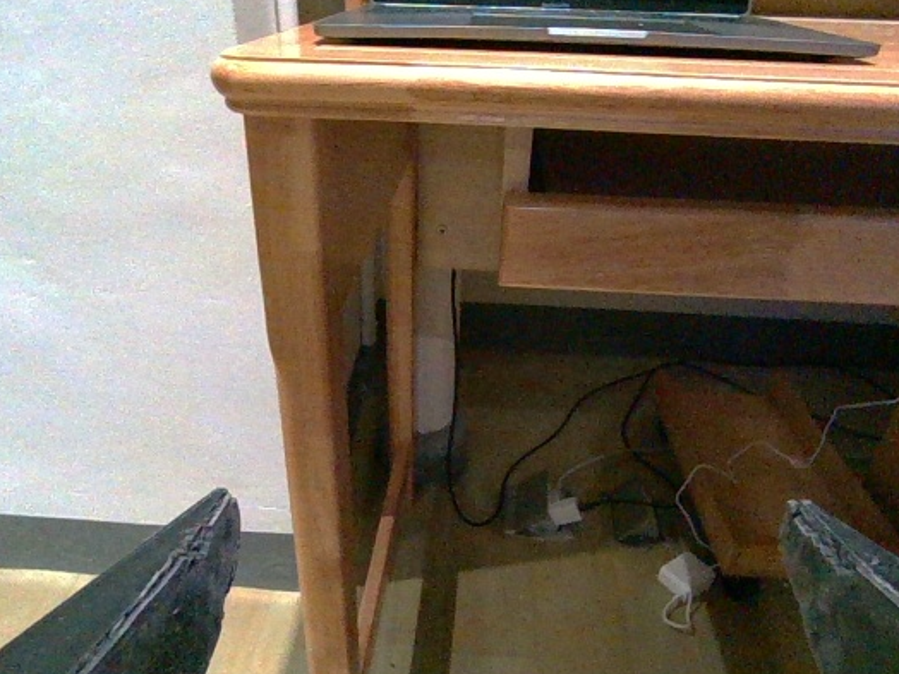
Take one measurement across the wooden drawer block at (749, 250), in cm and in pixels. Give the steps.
Actual size ≈ 4.7 cm
Edges: (748, 297), (752, 204)
Size in pixels = √((752 - 748)² + (297 - 204)²) = 93 px
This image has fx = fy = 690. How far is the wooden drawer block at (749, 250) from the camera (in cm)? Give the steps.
Distance = focal length · actual size / size in pixels = 690 · 4.7 / 93 = 34.9 cm
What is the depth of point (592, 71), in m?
0.30
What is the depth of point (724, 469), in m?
1.08
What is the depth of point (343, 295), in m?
0.45
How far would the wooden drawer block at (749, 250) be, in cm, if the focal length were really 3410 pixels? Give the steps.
Distance = focal length · actual size / size in pixels = 3410 · 4.7 / 93 = 172.3 cm
